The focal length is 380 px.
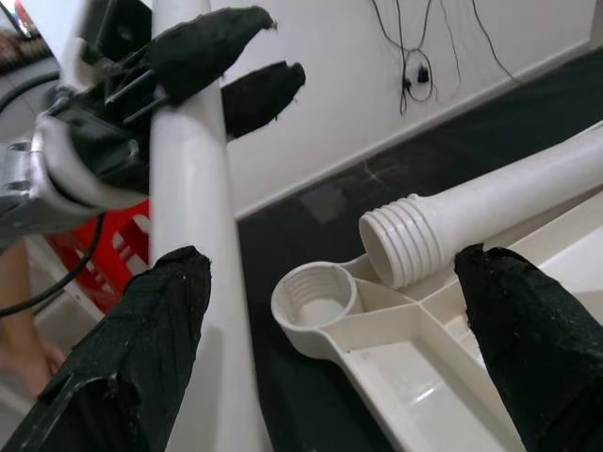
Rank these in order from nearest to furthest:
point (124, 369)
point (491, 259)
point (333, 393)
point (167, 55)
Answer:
point (124, 369)
point (491, 259)
point (167, 55)
point (333, 393)

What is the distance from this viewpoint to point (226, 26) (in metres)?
0.155

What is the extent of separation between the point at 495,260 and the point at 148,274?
0.265ft

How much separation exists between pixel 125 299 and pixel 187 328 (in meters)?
0.015

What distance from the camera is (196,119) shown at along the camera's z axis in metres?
0.160

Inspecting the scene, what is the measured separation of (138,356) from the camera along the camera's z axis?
65 millimetres

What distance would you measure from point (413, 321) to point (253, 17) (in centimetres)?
19.5

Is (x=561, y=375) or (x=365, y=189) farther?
(x=365, y=189)

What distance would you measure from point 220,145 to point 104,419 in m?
0.121

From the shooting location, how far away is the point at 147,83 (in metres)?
0.161

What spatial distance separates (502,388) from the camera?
82 mm

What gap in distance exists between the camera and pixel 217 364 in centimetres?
11.6

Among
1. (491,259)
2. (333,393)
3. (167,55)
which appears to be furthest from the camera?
(333,393)

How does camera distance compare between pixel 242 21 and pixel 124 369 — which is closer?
pixel 124 369

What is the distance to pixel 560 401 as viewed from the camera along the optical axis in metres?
0.064

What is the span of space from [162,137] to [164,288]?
9.6 cm

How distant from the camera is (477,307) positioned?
9.2 centimetres

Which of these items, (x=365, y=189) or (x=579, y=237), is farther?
(x=365, y=189)

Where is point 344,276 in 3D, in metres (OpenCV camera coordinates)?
(0.033, 0.043, 0.292)

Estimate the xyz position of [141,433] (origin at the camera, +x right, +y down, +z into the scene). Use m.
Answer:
(-0.027, 0.036, 0.063)

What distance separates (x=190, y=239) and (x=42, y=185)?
109 millimetres

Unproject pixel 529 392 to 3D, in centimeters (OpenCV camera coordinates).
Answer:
(4.3, 3.2, 7.1)

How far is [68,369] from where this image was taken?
2.42 inches
